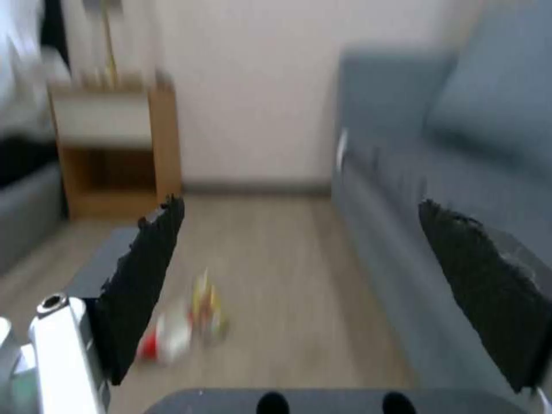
Calculate the distance from point (297, 280) to point (330, 380). Answer in metres. Tell me briefly.
About 0.333 metres.
Is point (219, 330) nearer than 2 metres to the camera or not? Reply YES or NO.
YES
Estimate how far from the lens point (490, 202) is. Answer in metres. Tell me briefly.
Its depth is about 0.594 metres.
